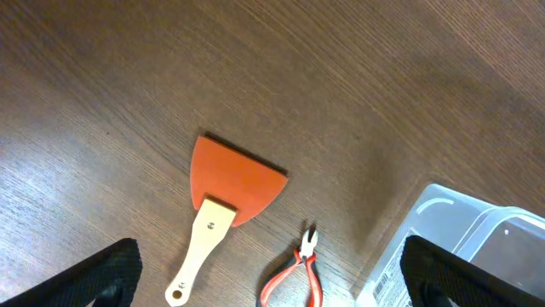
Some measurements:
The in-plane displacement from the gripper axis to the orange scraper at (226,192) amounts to 46 millimetres left and 84 millimetres down.
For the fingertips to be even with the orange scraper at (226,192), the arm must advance 161 millimetres.
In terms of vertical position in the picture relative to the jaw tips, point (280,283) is further down.
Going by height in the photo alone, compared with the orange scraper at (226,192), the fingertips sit lower.
